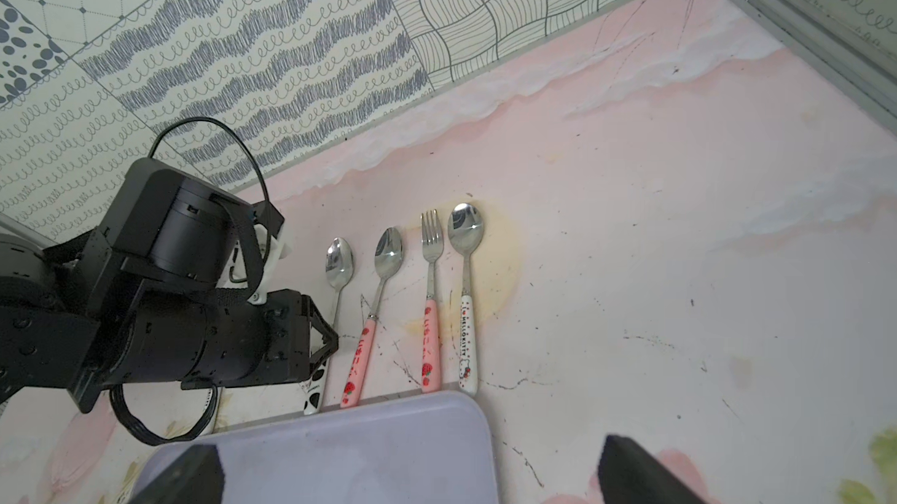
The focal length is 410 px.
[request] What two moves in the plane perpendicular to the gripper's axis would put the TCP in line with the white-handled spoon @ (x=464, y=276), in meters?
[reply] Right: 0.053 meters, down: 0.125 meters
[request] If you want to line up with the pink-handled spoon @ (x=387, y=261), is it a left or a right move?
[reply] Left
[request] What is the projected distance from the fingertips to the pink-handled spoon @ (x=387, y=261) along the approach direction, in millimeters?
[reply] 312 millimeters
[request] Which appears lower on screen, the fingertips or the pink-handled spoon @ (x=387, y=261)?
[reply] The fingertips
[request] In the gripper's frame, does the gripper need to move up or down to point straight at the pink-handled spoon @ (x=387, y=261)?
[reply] Down
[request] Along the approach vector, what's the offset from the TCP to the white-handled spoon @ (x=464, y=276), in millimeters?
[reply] 268 millimeters
